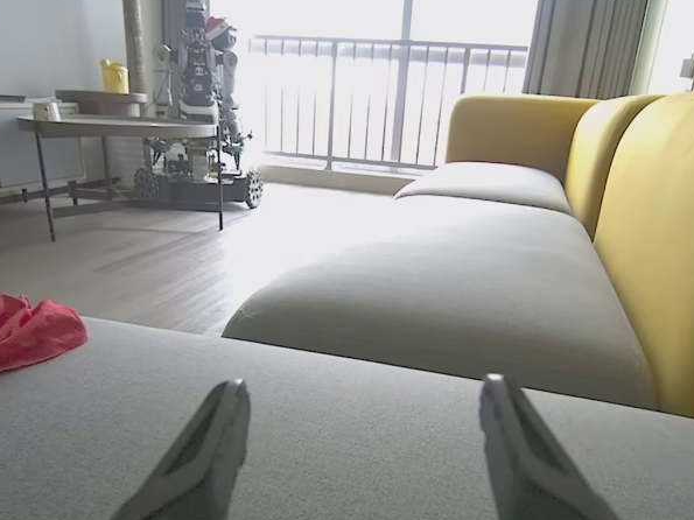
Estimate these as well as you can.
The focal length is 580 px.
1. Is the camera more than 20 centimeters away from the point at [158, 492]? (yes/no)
no
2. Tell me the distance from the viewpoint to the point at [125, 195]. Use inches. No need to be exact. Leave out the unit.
133
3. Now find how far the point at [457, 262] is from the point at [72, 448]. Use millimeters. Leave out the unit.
713
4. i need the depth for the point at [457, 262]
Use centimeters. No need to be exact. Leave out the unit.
97
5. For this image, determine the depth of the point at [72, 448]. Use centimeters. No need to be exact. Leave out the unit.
38
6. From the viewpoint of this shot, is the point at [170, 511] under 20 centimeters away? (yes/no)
yes
